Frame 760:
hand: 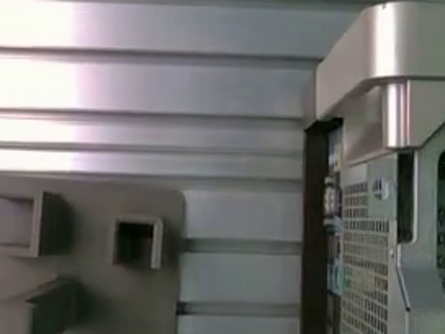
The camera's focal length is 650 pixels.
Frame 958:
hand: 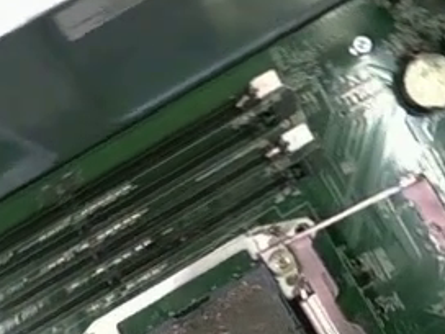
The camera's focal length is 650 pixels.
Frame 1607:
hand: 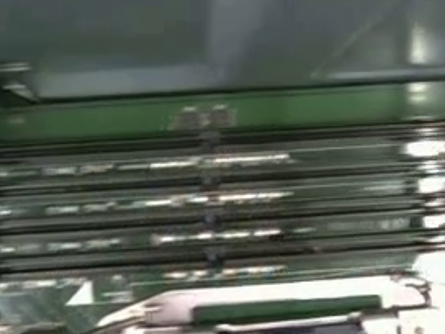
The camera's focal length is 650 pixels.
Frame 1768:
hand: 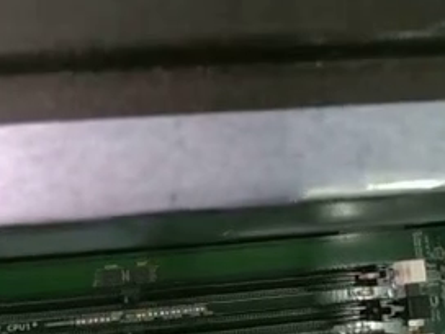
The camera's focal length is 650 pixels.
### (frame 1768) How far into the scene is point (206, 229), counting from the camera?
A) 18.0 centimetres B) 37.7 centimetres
A

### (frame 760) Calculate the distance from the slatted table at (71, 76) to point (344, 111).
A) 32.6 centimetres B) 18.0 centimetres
B

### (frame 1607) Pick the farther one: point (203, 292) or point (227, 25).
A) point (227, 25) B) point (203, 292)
B

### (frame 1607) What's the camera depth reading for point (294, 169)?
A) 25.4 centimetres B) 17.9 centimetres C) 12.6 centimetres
B

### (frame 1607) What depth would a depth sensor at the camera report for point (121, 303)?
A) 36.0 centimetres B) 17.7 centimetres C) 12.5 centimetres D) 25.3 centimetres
B

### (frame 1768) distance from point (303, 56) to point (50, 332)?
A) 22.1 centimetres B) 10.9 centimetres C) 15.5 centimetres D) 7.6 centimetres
C

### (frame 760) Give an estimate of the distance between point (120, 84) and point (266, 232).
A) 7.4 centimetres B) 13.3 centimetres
B

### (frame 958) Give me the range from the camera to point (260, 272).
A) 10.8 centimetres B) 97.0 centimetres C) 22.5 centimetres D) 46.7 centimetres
C

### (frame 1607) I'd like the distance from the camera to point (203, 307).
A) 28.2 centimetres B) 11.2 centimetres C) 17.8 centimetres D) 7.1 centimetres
C

